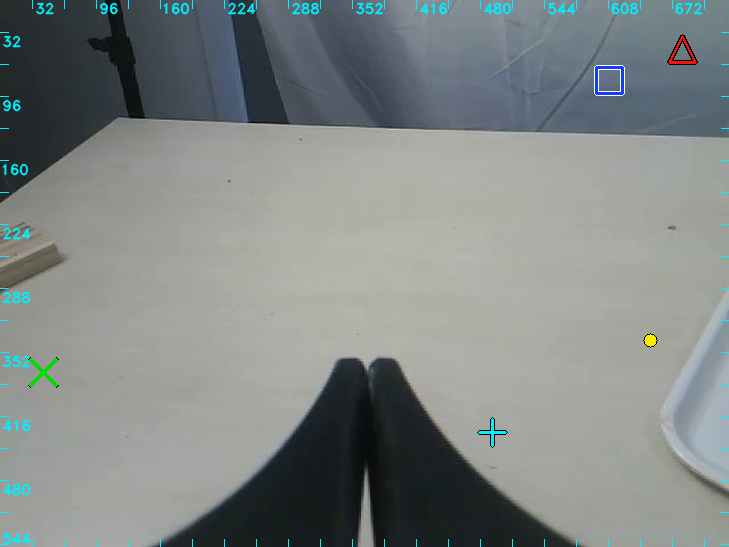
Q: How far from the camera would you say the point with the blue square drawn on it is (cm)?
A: around 74.0 cm
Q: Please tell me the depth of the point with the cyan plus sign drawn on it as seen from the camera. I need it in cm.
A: around 30.7 cm
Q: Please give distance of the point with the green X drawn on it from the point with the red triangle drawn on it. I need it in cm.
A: around 76.4 cm
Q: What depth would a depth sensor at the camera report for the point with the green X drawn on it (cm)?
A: around 35.1 cm
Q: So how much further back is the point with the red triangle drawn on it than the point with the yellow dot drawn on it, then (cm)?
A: around 34.1 cm
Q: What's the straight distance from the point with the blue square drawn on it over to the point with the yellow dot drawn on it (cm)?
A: around 48.9 cm
